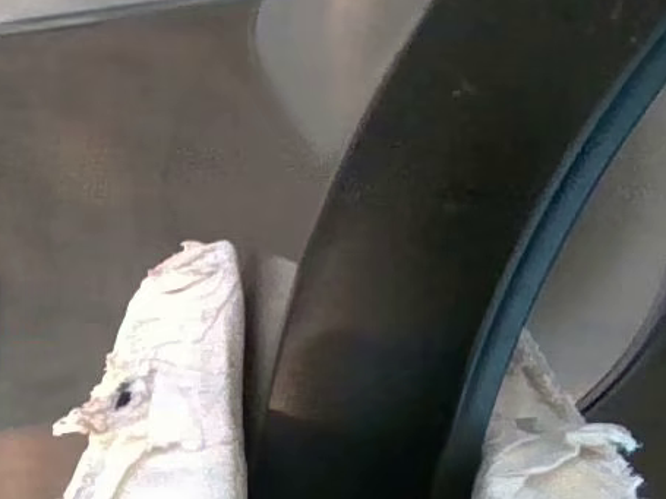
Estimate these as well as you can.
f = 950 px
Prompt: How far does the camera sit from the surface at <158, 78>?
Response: Close to 18.3 in.

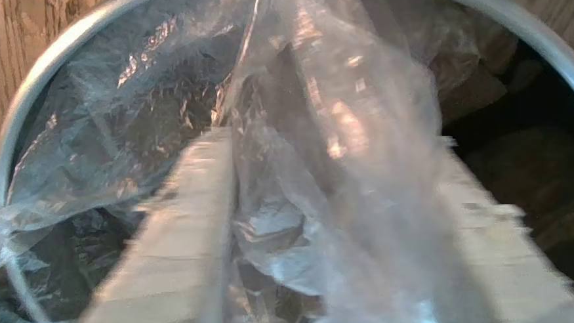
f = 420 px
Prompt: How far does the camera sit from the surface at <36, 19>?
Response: Close to 16.1 in.

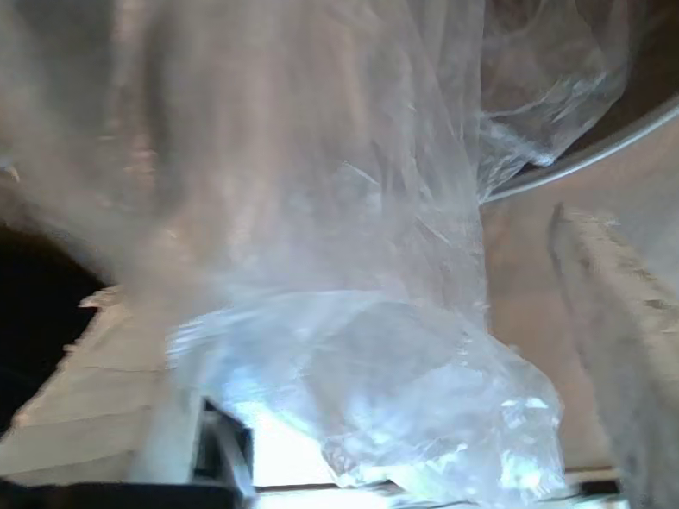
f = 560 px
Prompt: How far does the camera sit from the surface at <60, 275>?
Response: Close to 21.1 in.

